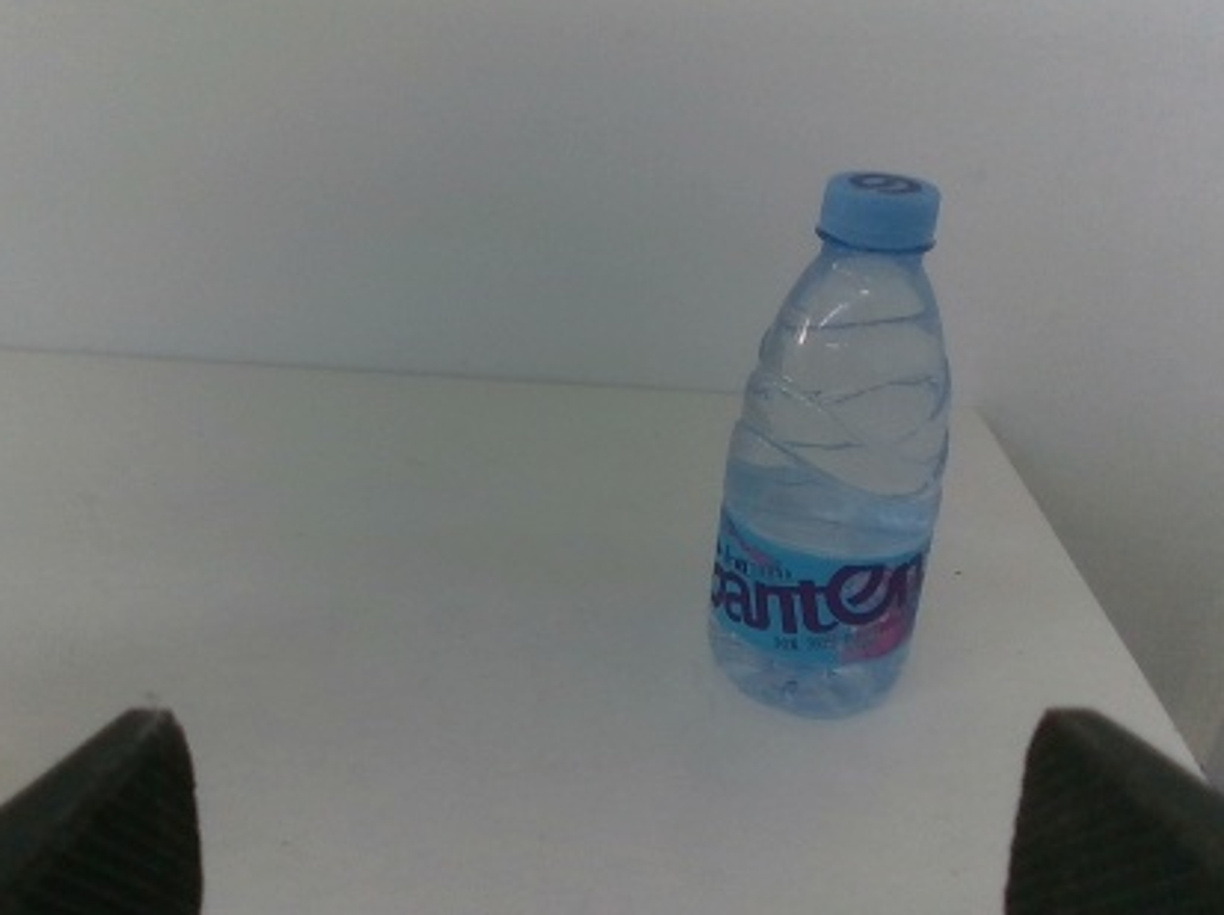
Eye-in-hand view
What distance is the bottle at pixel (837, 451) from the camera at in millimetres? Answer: 371
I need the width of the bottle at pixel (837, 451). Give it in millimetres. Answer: 58
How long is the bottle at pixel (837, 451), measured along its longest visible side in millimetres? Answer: 162
